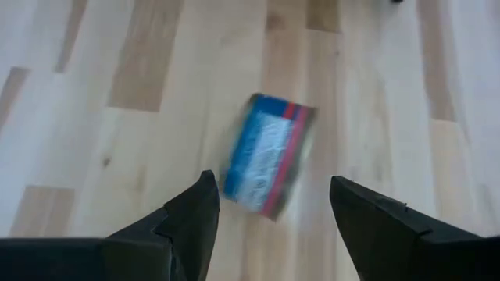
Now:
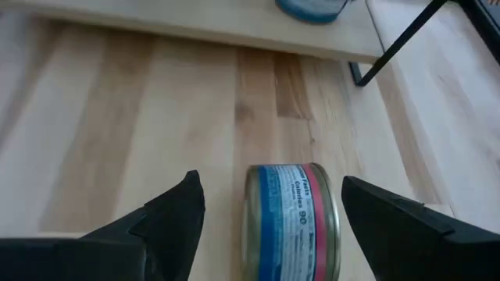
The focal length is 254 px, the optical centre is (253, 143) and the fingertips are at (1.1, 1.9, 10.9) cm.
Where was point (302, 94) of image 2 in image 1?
[334, 6]
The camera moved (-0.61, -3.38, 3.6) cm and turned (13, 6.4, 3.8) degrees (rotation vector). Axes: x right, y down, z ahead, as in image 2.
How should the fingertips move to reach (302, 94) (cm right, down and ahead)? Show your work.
Same point in image 1: (334, 6)
Lens distortion: small
With the camera's turn undone = (334, 6) rotated by (-13, -6.4, -3.8) degrees = (292, 72)
Disparity in y = 72 - 94 = -22 px
Pixels from centre = 72 - 143 = -71 px
Depth = (focal length * move down - pixels from centre * move ahead) / disparity = (254 * (-3.38) - (-71) * 3.6) / (-22) = (-858.52 - (-255.6)) / (-22) = -602.92 / (-22) = 27.4 cm
Right of the camera = (x - centre x) * depth / focal length = (302 - 253) * 27.4 / 254 = 5.3 cm
Down from the camera = (y - centre y) * depth / focal length = (94 - 143) * 27.4 / 254 = -5.3 cm
From the fingertips = (right, down, depth) - fingertips = (5.3, -5.3, 27.4) - (1.1, 1.9, 10.9) = (4.2, -7.2, 16.5) cm
Between the fingers? no
